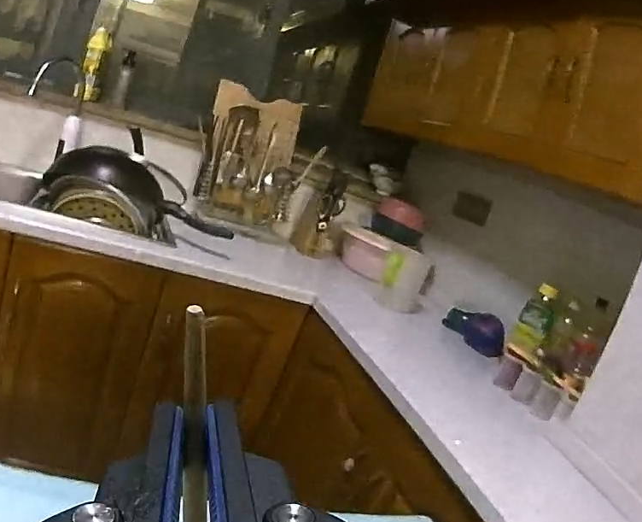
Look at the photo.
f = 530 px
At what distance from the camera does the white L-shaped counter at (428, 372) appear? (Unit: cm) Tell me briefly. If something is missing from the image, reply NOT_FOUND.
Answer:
Maybe 103.4 centimetres.
